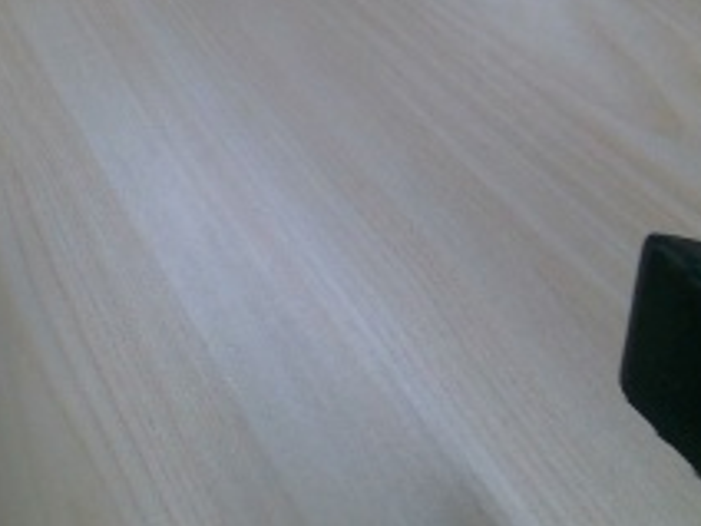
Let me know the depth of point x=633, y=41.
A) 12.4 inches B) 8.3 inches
B
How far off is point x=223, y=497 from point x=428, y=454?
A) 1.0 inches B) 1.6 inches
B
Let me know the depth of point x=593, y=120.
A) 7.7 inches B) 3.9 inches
A
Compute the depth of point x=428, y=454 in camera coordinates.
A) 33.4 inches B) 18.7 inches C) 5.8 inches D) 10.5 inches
C
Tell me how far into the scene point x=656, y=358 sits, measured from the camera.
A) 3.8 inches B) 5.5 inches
A
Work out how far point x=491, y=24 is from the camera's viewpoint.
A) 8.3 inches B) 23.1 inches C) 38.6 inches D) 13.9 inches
A
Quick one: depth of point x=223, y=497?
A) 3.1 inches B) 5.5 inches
B
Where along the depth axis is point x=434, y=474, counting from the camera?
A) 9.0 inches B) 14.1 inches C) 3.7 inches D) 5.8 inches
D
